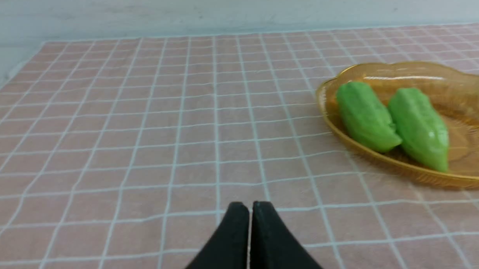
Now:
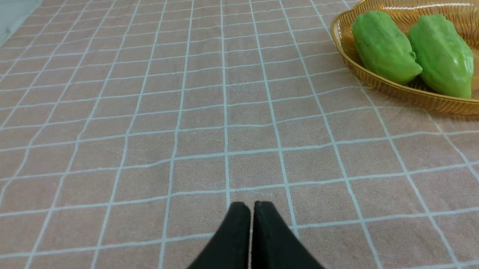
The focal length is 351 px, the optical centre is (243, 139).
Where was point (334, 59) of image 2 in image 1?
[319, 122]
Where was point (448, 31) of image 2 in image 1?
[423, 106]
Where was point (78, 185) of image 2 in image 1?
[70, 239]
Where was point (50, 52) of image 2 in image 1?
[47, 99]
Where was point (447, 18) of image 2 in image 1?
[423, 90]
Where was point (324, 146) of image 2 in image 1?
[312, 208]
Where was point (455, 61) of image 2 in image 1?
[431, 135]
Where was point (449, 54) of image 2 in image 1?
[425, 128]
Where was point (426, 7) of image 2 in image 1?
[403, 79]
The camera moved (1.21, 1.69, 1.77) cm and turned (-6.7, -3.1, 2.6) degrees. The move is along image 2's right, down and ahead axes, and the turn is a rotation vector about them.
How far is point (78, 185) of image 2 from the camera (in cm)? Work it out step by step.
Match in image 1: (70, 239)
Lens distortion: small
Without the rotation = (70, 239) rotated by (6.7, 3.1, -2.6) degrees = (101, 201)
Disparity in x = 101 − 78 = 23 px
Pixels from centre = 101 − 243 = -142 px
Depth = (focal length × move right − pixels from centre × move ahead) / disparity = (351 × 1.21 − (-142) × 1.77) / 23 = (424.71 − (-251.34)) / 23 = 676.05 / 23 = 29.4 cm
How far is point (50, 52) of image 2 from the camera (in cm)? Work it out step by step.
Match in image 1: (47, 99)
Lens distortion: small
Without the rotation = (47, 99) rotated by (6.7, 3.1, -2.6) degrees = (65, 67)
Disparity in x = 65 − 50 = 15 px
Pixels from centre = 65 − 243 = -178 px
Depth = (focal length × move right − pixels from centre × move ahead) / disparity = (351 × 1.21 − (-178) × 1.77) / 15 = (424.71 − (-315.06)) / 15 = 739.77 / 15 = 49.3 cm
